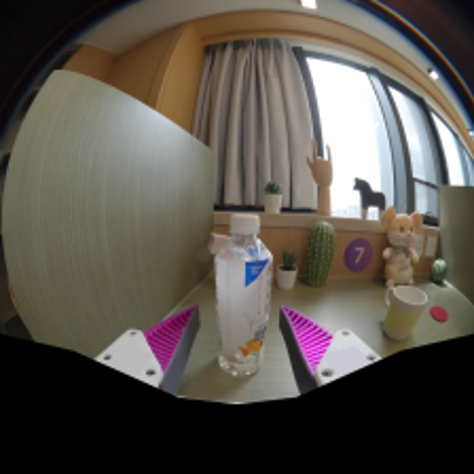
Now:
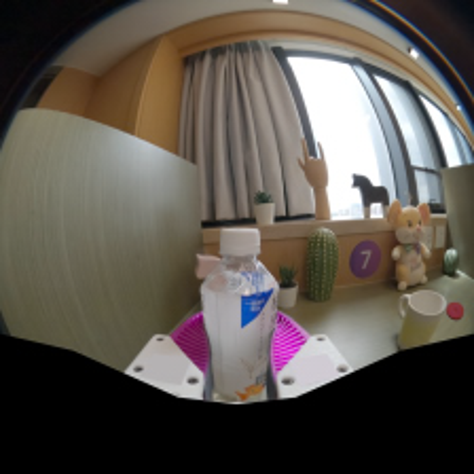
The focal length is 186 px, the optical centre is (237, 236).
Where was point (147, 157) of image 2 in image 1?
[177, 140]
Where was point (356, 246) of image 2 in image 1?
[351, 242]
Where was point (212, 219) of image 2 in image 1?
[220, 202]
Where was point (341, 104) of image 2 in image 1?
[353, 110]
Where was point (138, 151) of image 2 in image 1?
[172, 133]
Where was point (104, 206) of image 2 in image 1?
[142, 179]
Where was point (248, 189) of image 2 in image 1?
[257, 179]
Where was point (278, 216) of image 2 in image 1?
[283, 207]
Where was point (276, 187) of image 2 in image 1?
[283, 180]
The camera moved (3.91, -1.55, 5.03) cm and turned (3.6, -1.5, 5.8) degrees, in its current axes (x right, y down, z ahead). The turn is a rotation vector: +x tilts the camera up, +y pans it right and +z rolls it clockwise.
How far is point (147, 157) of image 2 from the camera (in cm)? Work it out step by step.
Match in image 1: (177, 140)
Lens distortion: too large to triangulate
Depth by eye: about 30.1 cm
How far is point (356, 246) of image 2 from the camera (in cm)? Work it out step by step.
Match in image 1: (351, 242)
Lens distortion: too large to triangulate
Depth by eye: about 46.1 cm
